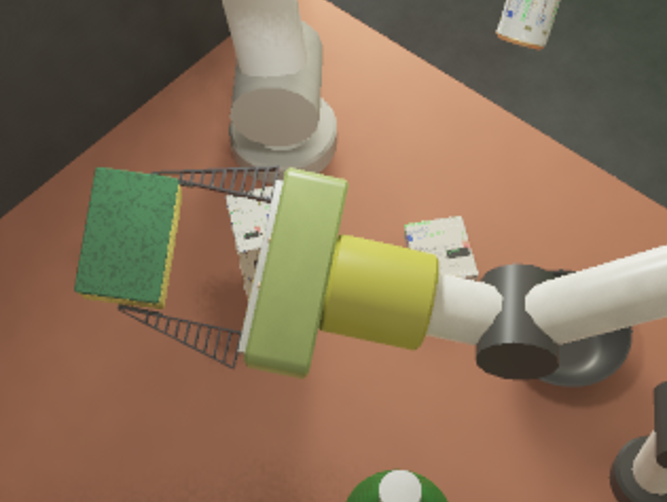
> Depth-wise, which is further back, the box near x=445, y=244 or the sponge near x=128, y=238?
The box
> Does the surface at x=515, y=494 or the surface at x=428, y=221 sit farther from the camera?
The surface at x=428, y=221
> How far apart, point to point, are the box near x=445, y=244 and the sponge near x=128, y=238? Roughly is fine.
Approx. 20in
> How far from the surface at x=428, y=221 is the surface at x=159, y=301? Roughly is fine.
Approx. 20in
